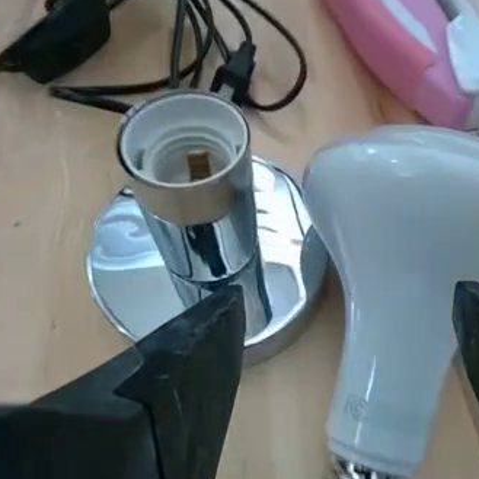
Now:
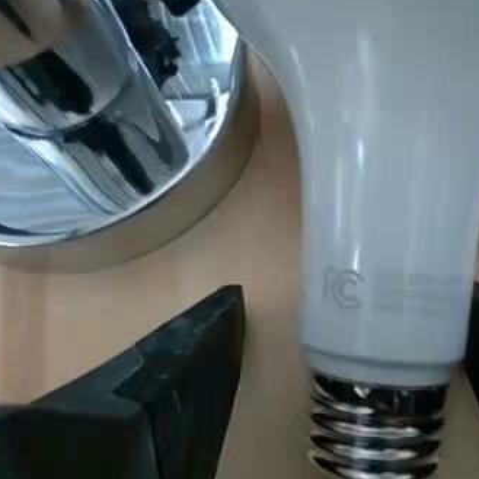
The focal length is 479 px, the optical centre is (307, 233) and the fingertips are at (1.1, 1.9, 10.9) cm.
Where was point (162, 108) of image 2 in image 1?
[264, 288]
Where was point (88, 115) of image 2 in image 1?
[219, 278]
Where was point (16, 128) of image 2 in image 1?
[176, 271]
